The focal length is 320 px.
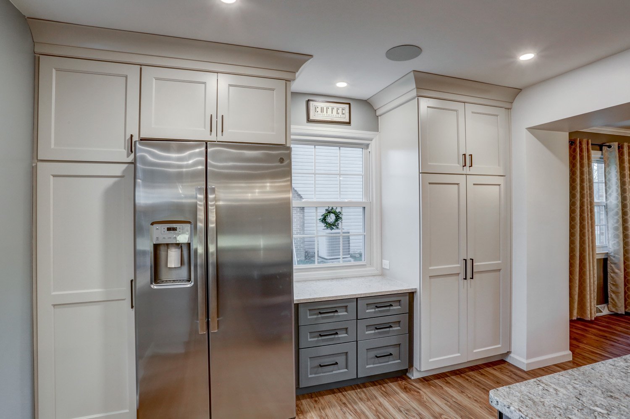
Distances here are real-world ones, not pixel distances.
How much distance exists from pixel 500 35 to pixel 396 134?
1.09m

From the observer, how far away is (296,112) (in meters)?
2.94

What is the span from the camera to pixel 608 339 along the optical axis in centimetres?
344

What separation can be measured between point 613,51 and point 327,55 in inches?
76.7

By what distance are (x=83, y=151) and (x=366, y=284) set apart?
89.4 inches

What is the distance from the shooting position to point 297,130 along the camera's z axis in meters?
2.93

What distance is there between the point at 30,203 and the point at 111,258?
0.51m

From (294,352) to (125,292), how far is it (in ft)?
3.69

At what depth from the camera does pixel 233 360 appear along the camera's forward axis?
1.96 m

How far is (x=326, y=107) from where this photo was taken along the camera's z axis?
3.02 meters

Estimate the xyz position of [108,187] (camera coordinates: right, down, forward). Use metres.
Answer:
(-1.24, -0.13, 1.95)

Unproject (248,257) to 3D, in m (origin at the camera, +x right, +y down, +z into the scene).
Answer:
(-0.41, 0.29, 1.98)

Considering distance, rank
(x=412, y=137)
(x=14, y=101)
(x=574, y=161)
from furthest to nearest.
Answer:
(x=574, y=161)
(x=412, y=137)
(x=14, y=101)

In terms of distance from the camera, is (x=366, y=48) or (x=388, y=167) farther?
(x=388, y=167)

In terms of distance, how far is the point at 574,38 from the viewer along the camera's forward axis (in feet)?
6.68

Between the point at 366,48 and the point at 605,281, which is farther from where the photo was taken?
the point at 605,281

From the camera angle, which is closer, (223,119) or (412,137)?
(223,119)

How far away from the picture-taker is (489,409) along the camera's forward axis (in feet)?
7.45

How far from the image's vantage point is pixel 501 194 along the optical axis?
9.53 feet

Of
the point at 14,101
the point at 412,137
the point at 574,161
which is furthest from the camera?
the point at 574,161

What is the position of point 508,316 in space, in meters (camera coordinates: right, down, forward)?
(1.75, 0.97, 2.93)

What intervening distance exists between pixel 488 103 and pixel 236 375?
294 centimetres

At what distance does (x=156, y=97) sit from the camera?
2018 mm
